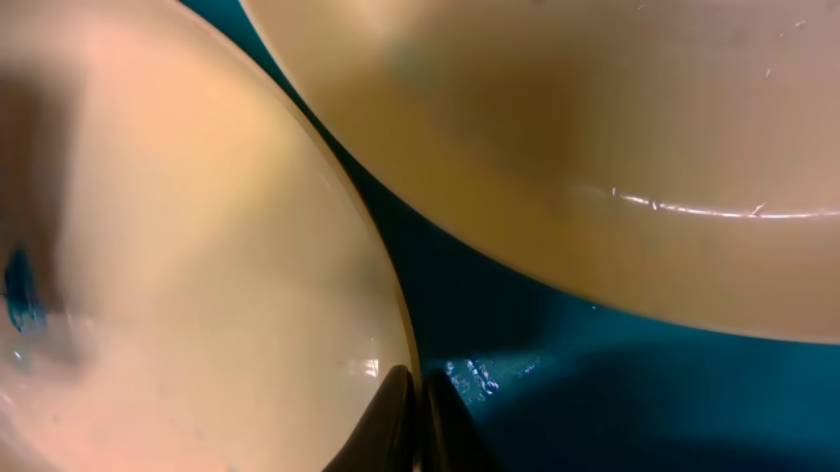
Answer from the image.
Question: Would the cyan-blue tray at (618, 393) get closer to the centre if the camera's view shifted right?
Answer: yes

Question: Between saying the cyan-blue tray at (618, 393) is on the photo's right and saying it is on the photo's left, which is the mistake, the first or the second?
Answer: the second

